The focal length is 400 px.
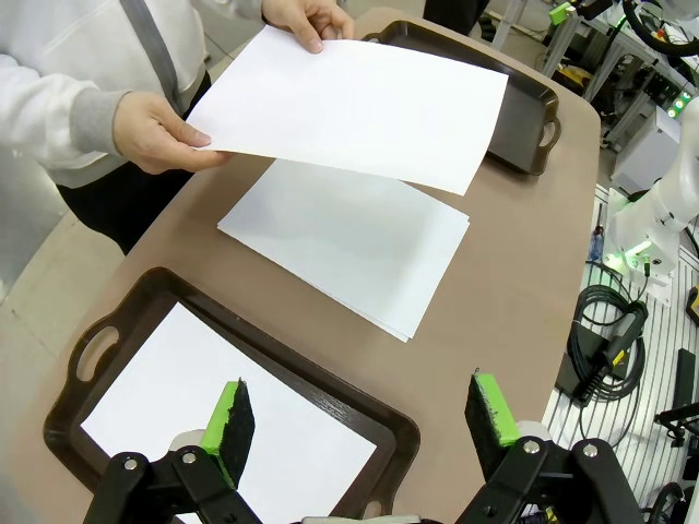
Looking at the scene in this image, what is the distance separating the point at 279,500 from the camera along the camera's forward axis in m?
0.380

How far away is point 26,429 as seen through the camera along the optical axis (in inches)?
14.43

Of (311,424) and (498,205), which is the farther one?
(498,205)

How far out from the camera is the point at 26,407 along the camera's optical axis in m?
1.100

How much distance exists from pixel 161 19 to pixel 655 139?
218.6cm

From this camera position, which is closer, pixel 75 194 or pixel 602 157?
pixel 75 194

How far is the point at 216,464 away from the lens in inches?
4.17

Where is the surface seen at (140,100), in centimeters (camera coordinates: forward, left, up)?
(33.0, 20.5, 16.1)

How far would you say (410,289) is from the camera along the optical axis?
511 mm

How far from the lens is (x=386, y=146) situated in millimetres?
342

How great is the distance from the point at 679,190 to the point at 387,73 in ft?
2.045

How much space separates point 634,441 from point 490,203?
572 millimetres

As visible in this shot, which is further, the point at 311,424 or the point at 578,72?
the point at 578,72

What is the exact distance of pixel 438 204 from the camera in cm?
57.3

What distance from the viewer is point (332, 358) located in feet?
1.518

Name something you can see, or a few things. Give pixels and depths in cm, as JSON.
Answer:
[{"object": "held sheet", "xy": [355, 104], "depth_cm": 36.9}, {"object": "tray sheet", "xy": [284, 442], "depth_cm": 41.0}]

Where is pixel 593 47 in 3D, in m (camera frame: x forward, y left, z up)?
(1.916, -1.594, 1.400)

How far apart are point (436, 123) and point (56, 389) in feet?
1.820
